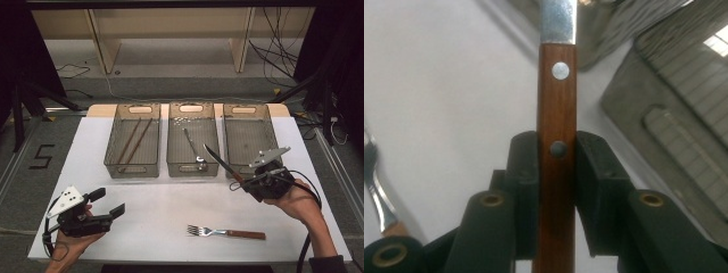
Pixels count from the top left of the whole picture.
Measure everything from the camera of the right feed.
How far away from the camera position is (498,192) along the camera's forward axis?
0.223 ft

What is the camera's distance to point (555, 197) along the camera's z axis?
0.087 m

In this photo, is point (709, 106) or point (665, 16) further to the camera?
point (709, 106)

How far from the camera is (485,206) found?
0.063 meters

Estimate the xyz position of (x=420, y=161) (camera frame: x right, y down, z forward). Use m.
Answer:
(-0.092, 0.018, 0.202)

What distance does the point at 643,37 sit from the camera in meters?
0.162

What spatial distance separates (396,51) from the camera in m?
0.229

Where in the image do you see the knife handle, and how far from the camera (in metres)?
[556,140], 0.086 metres

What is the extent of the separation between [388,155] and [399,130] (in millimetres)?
21

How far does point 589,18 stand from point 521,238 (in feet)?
0.501

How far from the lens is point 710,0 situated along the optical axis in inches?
7.54

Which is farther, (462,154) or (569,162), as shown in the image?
(462,154)

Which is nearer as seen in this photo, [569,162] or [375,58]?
[569,162]

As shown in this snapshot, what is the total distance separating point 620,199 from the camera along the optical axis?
0.071 metres

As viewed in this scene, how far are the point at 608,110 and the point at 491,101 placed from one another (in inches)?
3.60

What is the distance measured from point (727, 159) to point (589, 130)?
97 millimetres

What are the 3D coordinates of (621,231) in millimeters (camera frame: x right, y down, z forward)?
(19, 24, 72)

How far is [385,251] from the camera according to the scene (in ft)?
0.184
